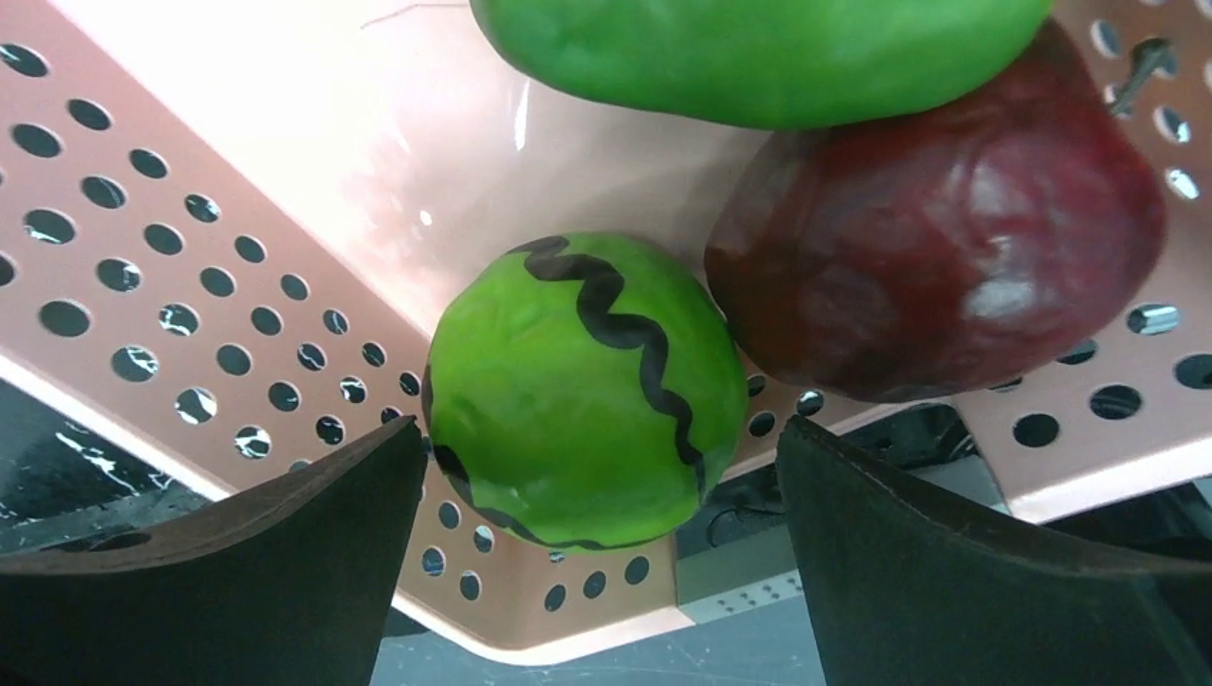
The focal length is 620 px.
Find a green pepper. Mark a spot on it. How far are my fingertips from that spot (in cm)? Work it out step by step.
Where the fingertips would meet: pixel (599, 429), depth ≈ 14.9 cm
Green pepper: pixel (742, 63), depth ≈ 8.9 cm
Forward = object depth − fingertip depth = 8.9 − 14.9 = -6.0 cm
Right of the fingertips ≈ 2.1 cm
Down from the fingertips ≈ -6.0 cm
Distance = √(forward² + right² + down²) = √((-6.0)² + 2.1² + (-6.0)²) = 8.7 cm
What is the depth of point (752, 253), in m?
0.127
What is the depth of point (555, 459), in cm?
12.8
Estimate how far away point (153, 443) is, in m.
0.131
